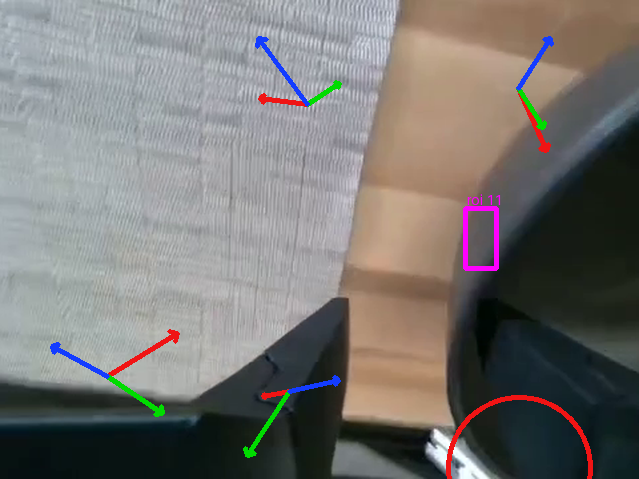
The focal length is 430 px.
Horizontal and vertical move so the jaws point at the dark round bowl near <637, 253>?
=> right 75 mm, then up 2 mm
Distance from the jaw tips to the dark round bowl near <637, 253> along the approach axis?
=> about 36 mm
